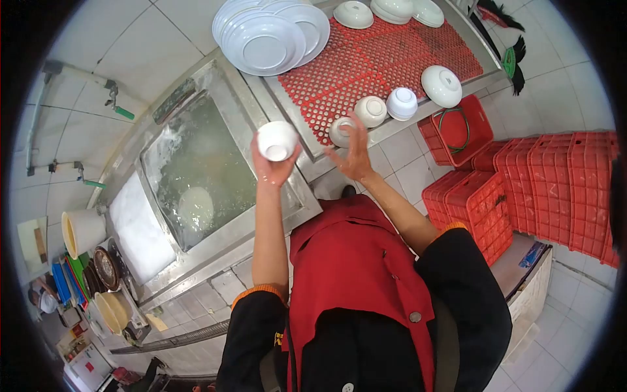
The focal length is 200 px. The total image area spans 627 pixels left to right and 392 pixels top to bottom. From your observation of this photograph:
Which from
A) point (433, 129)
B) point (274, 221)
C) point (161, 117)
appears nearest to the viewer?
point (274, 221)

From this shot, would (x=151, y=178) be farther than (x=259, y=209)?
Yes

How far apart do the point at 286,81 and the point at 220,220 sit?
1.640 ft

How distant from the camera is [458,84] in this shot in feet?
1.581

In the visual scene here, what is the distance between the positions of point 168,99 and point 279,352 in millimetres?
773

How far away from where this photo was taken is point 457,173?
48.95 inches

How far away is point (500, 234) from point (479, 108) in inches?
39.53

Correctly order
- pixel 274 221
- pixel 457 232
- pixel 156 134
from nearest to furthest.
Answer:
pixel 457 232, pixel 274 221, pixel 156 134

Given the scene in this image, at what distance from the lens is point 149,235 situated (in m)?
0.597

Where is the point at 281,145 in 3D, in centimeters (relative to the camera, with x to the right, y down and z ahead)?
(-7.8, -12.4, 40.8)

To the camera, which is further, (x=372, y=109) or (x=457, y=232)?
(x=372, y=109)

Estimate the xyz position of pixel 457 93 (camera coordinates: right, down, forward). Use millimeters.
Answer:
(494, -391, 501)

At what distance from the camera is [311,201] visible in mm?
581

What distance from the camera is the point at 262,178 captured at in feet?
1.437

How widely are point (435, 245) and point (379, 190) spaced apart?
0.185 metres

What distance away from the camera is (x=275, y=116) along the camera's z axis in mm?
545

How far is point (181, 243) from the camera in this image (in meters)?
0.618

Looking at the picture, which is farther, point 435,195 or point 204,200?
point 435,195

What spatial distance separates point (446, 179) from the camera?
1310 millimetres

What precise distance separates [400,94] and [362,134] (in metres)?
0.191

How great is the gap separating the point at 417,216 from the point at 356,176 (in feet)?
0.570

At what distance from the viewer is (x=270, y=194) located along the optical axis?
439 millimetres

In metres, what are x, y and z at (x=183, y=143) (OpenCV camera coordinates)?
(-0.477, -0.212, 0.571)
